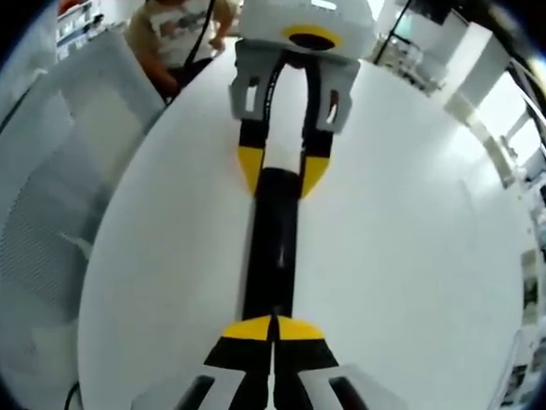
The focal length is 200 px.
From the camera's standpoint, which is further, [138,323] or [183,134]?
[183,134]

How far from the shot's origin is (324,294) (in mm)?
159

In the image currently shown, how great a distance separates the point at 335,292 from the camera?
0.160m

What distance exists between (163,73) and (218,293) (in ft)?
3.156

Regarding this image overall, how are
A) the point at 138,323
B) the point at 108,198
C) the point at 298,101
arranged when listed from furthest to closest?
the point at 298,101 → the point at 108,198 → the point at 138,323

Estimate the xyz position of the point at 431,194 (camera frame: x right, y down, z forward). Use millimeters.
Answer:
(254, -23, 244)

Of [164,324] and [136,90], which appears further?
[136,90]

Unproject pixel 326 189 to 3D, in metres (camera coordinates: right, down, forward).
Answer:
(0.057, -0.017, 0.208)

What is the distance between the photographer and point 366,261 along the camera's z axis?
0.583 feet

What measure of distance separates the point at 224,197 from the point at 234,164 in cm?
4.2

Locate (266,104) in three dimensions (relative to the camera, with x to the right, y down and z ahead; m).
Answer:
(-0.005, -0.076, 0.137)

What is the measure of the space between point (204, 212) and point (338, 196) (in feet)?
0.454

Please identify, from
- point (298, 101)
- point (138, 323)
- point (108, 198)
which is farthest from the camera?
point (298, 101)

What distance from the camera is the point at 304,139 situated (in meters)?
0.157

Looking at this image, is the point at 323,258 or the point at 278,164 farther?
the point at 278,164

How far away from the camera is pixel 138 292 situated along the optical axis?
13.3 centimetres

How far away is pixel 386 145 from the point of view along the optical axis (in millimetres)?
269

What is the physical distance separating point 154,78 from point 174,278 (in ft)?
3.010

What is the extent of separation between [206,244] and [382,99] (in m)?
0.450

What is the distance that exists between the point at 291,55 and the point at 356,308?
222mm

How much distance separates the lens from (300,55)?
11.7 cm

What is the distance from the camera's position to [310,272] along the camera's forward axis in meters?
0.166

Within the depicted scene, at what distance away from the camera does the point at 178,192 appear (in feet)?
0.596
